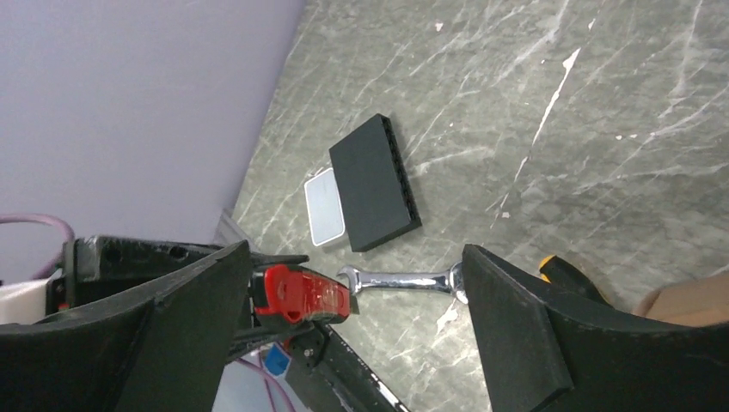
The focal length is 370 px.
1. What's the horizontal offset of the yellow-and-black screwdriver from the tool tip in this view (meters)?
Right: 0.169 m.
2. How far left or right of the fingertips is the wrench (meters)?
Right: 0.087 m.
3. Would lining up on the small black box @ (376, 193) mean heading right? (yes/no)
Yes.
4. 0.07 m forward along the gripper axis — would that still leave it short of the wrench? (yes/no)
Yes.
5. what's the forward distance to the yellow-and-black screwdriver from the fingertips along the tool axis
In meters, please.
0.079 m.
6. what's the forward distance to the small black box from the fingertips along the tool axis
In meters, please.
0.237 m.
